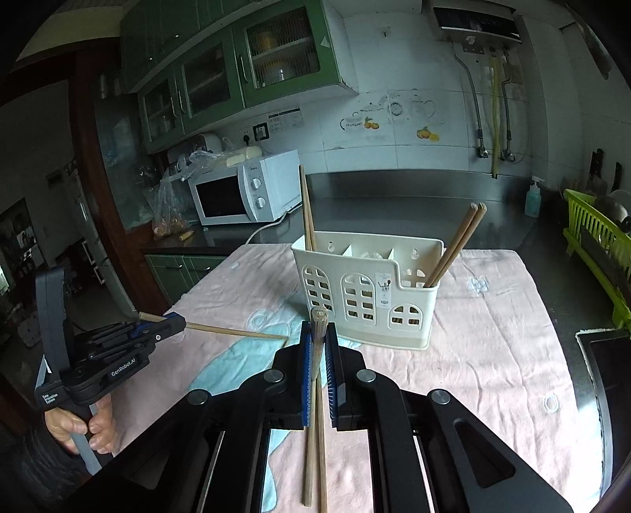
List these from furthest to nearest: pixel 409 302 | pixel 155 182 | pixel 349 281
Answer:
pixel 155 182 → pixel 349 281 → pixel 409 302

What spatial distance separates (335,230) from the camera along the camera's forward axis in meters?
0.761

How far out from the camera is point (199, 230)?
42.17 inches

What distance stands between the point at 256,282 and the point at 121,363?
0.412 metres

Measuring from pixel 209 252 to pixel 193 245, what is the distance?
0.106 meters

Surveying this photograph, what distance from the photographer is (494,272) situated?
410 millimetres

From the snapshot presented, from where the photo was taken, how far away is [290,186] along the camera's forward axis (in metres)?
0.977

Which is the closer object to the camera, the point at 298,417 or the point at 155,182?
the point at 298,417

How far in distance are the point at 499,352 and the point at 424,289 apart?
0.168 metres

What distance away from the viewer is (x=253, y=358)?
35.1 cm

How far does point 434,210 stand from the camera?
0.800 meters

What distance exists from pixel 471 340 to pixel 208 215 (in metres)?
1.082

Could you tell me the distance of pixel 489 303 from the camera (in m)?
0.345

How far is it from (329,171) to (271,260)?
65.8 centimetres

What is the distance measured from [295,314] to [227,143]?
3.373 feet

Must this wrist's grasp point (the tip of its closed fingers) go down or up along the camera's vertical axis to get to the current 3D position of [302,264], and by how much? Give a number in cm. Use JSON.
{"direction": "up", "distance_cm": 4.1}

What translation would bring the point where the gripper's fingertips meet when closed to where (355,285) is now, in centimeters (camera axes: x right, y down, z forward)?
(4.9, -1.5, 16.6)

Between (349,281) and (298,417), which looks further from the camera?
(349,281)

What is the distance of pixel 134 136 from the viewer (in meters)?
0.976

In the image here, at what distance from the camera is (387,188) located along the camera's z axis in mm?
1007

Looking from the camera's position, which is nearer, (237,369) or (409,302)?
(409,302)

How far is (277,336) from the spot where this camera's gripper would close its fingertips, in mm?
273

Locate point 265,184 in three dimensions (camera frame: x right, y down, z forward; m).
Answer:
(-0.178, -0.301, 0.825)

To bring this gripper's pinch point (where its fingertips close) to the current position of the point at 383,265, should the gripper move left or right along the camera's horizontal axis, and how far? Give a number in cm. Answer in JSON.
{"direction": "right", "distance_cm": 7.5}

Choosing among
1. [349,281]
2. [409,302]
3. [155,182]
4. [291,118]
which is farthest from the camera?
[155,182]

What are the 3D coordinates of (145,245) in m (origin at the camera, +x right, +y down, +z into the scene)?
(-0.935, -0.128, 1.101)

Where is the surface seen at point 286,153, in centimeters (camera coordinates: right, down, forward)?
(-11.6, -47.9, 92.7)
